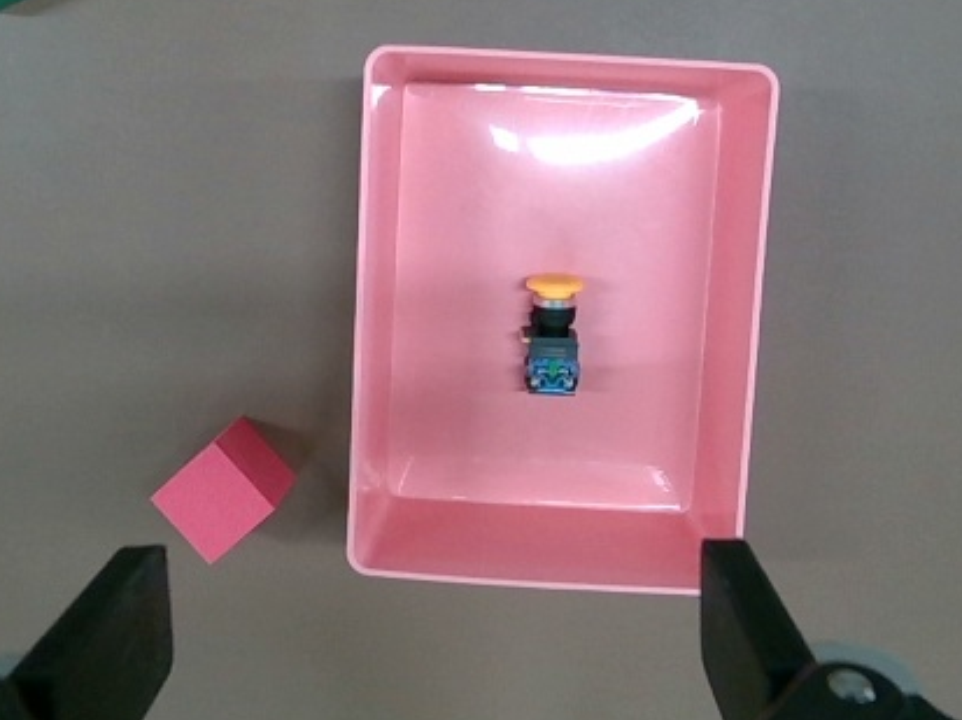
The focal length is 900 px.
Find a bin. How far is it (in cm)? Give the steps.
Location: (371, 366)
Endpoints: (358, 310), (758, 332)
Apparent span = sqrt((758 - 358)^2 + (332 - 310)^2) = 401 px
Real span ≈ 24.3 cm
Depth = focal length * real span / apparent span = 900 * 24.3 / 401 = 54.5 cm
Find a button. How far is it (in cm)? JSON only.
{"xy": [553, 334], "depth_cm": 60.5}
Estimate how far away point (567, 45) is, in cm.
61.7
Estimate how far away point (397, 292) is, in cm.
63.4
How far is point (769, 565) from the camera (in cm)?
64.5
